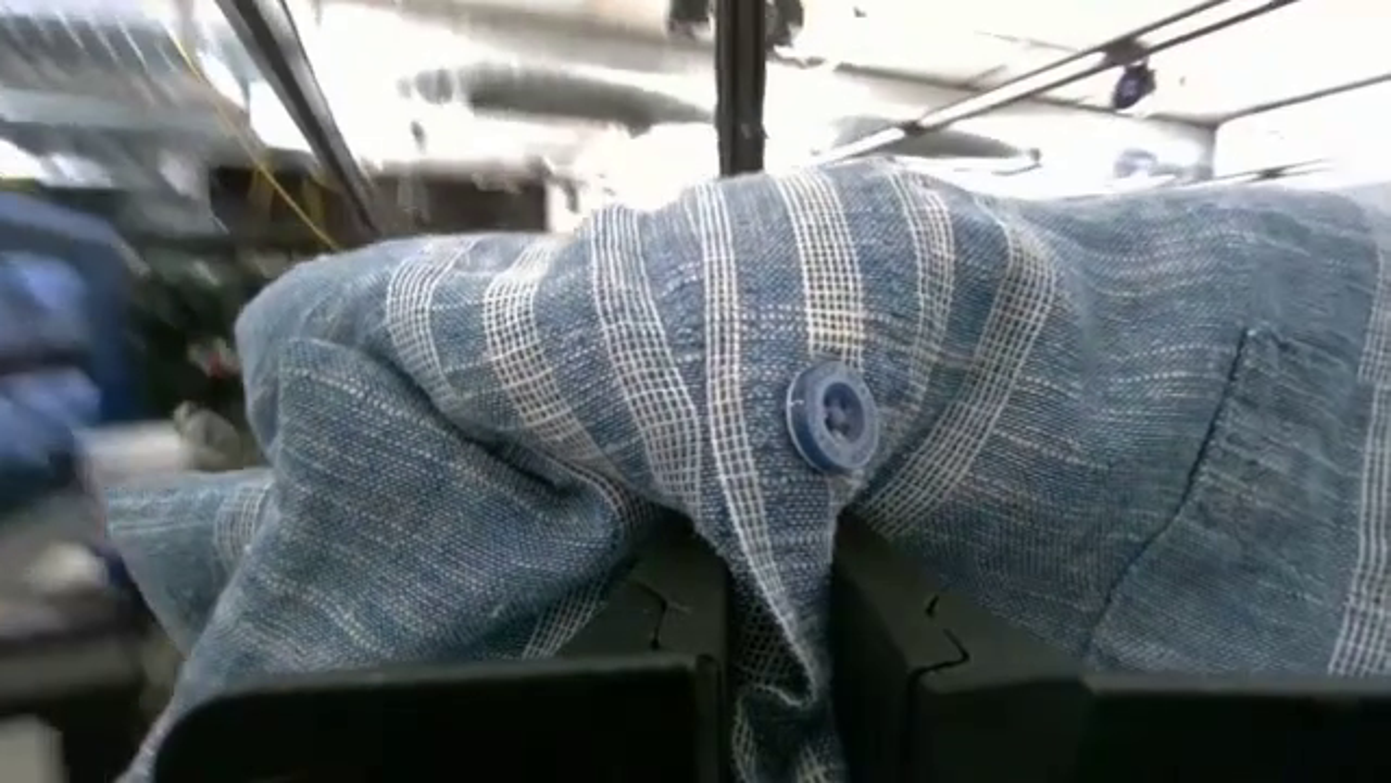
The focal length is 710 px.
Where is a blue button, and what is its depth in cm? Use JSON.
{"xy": [833, 412], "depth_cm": 8.2}
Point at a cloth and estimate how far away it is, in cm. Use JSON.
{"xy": [1118, 355], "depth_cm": 10.6}
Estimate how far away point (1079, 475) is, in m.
0.101
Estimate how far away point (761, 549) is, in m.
0.079
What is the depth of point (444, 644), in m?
0.090
